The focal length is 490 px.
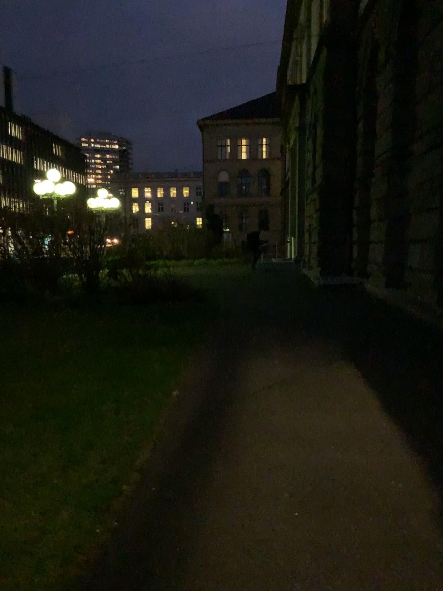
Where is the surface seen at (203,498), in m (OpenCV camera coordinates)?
(-0.10, 1.18, 2.76)

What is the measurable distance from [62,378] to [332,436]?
9.00 ft

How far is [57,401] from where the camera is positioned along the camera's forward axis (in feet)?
14.0

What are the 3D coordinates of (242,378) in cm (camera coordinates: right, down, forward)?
(22, 90, 495)

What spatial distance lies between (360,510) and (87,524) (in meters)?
1.43

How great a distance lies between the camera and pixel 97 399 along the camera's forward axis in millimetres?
4359

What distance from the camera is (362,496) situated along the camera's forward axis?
2732 mm

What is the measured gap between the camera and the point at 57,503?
2.70 m

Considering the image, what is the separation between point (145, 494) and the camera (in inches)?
111

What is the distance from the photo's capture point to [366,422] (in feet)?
12.3

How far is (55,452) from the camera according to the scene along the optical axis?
10.9ft

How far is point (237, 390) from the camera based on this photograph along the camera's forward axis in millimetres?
4621

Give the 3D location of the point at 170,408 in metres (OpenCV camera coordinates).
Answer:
(-0.43, 1.02, 4.19)

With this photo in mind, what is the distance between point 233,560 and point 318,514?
1.83 feet

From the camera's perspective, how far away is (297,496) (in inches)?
109

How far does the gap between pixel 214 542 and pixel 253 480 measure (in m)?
0.62
